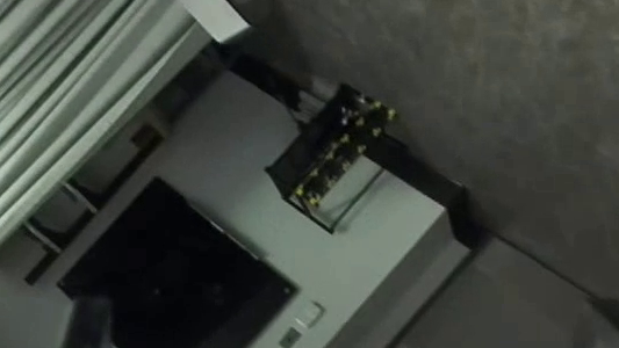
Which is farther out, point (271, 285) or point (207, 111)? point (207, 111)
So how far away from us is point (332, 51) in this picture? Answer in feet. 14.7
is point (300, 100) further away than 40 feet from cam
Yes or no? no
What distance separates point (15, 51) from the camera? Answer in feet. 12.6
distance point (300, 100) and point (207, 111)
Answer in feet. 2.4
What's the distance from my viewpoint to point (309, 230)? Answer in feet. 16.8
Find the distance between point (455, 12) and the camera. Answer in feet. 10.9
